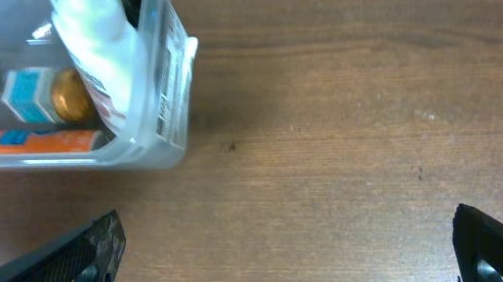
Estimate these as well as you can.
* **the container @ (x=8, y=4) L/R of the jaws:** left
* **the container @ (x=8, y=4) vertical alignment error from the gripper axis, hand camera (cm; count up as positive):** 4.8
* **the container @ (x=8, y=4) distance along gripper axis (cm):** 16.8
